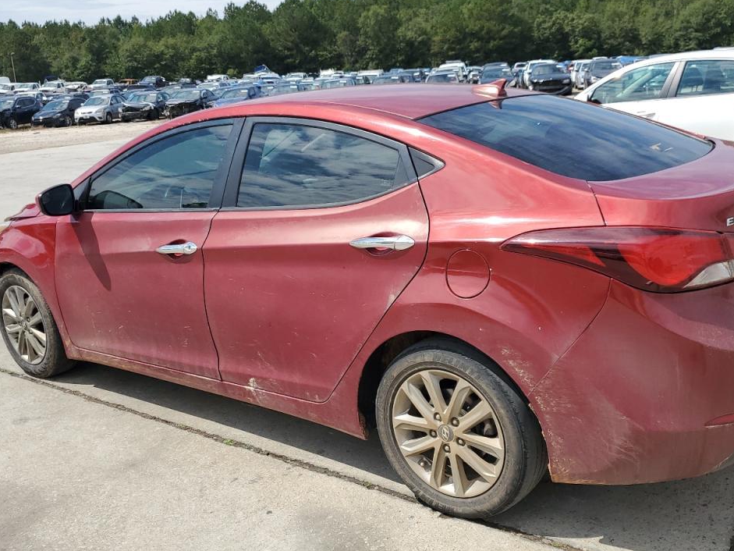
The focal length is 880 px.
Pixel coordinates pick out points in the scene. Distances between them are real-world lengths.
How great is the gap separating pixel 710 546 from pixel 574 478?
21.0 inches

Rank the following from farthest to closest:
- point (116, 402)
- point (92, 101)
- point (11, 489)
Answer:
point (92, 101)
point (116, 402)
point (11, 489)

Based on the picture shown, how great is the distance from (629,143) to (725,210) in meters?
0.80

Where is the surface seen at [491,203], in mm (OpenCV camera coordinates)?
(427, -247, 2997)

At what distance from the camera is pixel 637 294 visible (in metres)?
2.69

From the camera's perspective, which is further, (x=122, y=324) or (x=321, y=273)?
(x=122, y=324)

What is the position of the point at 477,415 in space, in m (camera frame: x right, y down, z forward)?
(0.39, 0.49, 3.07)

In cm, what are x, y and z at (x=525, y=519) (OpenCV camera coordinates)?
(59, 91, 326)

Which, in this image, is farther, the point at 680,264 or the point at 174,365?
the point at 174,365

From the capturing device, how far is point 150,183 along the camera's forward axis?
4.24 meters

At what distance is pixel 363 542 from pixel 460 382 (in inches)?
27.4

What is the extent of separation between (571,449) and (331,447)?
141cm

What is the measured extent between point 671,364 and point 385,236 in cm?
110

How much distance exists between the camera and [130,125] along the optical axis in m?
36.3

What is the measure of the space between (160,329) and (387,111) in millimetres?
1559

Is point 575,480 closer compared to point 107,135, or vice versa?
point 575,480

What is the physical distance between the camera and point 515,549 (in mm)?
3058

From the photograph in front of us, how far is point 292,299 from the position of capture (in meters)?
3.52

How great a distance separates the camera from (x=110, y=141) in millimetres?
25889

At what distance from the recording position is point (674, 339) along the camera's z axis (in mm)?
2666

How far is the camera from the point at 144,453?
4074 mm

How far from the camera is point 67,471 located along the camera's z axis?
12.9 ft

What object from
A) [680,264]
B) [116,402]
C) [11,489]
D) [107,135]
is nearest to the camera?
[680,264]
